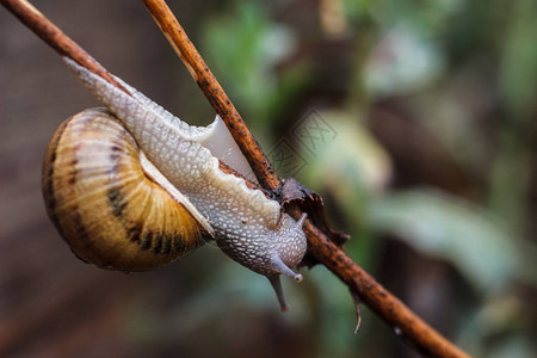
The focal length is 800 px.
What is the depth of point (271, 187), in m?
0.12
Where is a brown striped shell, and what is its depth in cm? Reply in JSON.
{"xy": [112, 198], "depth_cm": 11.5}
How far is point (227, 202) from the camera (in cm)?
12.8
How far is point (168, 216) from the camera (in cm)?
12.1
